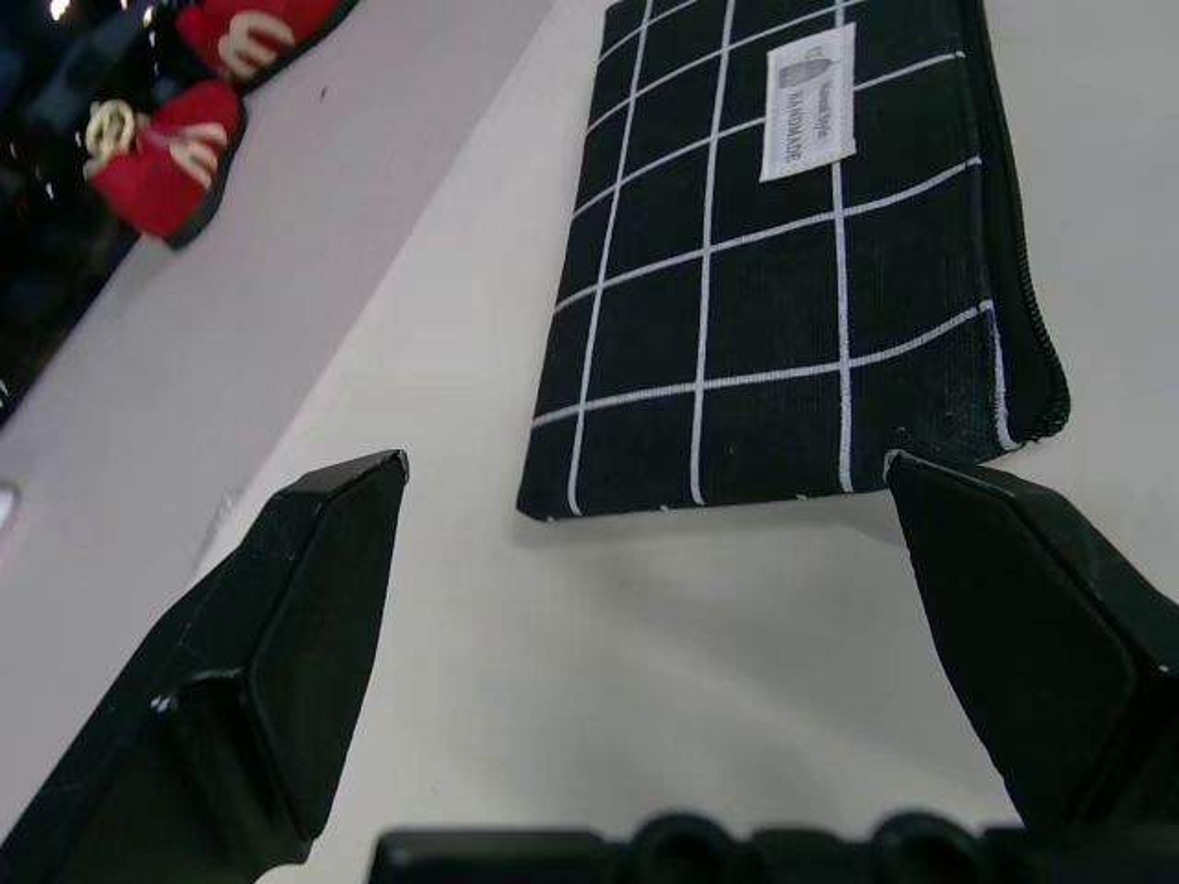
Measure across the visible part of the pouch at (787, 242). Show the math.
True size ≈ 13.2 cm
Edges: (564, 262), (1022, 223)
Size in pixels = sqrt((1022 - 564)^2 + (262 - 223)^2) = 460 px
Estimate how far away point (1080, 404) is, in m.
0.139
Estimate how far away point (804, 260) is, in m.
0.183
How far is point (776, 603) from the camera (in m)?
0.157
